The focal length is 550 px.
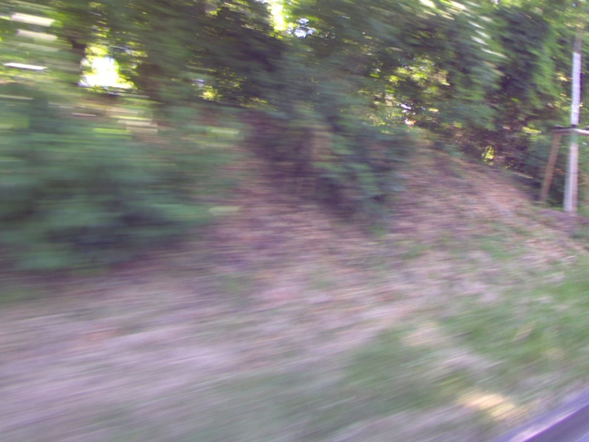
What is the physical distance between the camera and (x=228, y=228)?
16.0 ft

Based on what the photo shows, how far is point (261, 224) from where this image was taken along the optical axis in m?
5.04

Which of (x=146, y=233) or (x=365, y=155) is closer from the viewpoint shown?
(x=146, y=233)

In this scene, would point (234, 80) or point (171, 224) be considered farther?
point (234, 80)

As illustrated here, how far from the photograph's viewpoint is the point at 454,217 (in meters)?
6.19

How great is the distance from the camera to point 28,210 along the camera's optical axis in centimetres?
339

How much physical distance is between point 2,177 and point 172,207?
1.31 metres

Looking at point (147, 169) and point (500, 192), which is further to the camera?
point (500, 192)

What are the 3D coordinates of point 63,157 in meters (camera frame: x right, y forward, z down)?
(-1.28, 3.20, -0.35)

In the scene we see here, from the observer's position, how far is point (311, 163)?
5.30m

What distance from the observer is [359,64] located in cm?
746

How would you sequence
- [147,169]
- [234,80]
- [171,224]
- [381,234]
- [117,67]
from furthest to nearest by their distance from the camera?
[234,80] > [117,67] > [381,234] > [147,169] > [171,224]

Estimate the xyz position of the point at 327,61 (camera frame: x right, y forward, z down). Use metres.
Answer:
(0.38, 6.25, -1.78)

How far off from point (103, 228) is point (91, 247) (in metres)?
0.41

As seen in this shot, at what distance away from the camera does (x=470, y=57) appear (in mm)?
7925

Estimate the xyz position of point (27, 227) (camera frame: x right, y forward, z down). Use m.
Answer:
(-1.53, 3.34, 0.03)

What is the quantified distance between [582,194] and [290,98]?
5490 mm

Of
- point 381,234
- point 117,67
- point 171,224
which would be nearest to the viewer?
point 171,224

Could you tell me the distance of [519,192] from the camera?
8.10 meters

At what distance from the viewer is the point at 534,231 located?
6607 mm

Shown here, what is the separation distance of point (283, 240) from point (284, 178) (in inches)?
40.1

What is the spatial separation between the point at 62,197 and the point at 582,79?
9187mm

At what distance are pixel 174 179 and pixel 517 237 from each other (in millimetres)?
4113
